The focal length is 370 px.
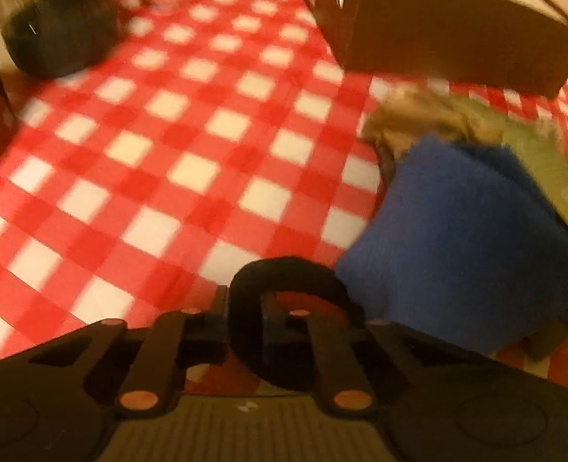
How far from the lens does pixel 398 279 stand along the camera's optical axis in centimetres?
16.8

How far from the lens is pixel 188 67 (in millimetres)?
304

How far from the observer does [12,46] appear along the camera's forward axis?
232 mm

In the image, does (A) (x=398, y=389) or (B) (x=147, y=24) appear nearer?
(A) (x=398, y=389)

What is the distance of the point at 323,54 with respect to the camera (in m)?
0.340

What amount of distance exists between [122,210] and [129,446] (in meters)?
0.194

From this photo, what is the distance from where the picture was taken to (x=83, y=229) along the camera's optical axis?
0.205 meters

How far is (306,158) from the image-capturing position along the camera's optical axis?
0.862 feet

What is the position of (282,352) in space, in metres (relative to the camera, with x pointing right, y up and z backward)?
(0.000, -0.034, -0.097)

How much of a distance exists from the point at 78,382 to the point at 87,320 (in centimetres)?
13.4

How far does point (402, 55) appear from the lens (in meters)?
0.313

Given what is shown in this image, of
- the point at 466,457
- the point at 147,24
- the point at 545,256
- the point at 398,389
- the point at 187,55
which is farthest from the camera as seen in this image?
the point at 147,24

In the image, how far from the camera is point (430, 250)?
16.9 cm

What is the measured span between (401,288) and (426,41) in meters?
0.260

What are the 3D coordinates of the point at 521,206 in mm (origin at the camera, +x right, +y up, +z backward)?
(129, 11, -167)

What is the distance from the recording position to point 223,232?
22.0 centimetres

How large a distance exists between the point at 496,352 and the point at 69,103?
0.379m

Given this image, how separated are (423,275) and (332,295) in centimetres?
4.7

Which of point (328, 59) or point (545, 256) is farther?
point (328, 59)

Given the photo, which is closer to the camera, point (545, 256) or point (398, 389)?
point (398, 389)

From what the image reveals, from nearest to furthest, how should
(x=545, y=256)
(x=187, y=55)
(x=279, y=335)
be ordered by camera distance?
(x=279, y=335) < (x=545, y=256) < (x=187, y=55)

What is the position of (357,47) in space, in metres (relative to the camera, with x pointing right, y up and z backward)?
(0.071, 0.166, -0.302)

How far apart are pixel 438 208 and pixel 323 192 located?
3.57 inches
